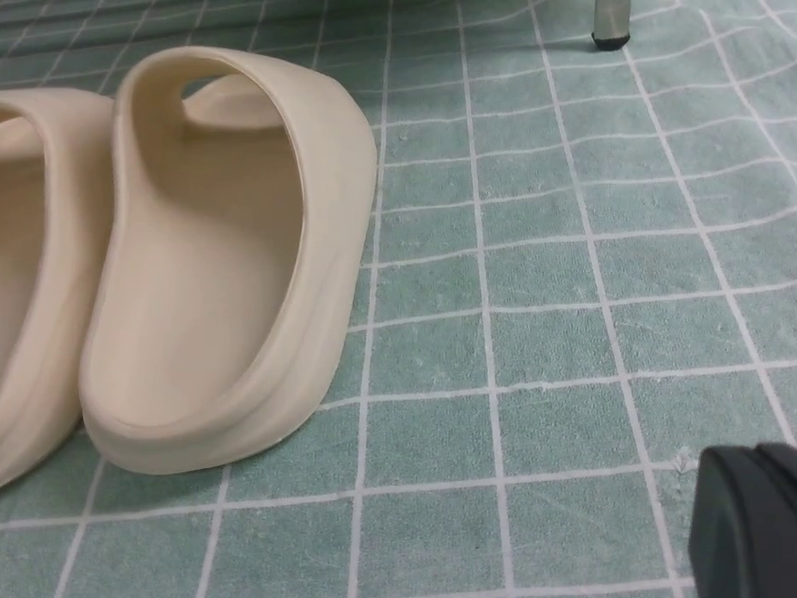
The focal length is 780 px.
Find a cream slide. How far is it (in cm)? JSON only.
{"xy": [246, 160], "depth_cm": 36.2}
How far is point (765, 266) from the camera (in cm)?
31.8
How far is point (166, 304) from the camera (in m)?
0.312
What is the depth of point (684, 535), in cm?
23.9
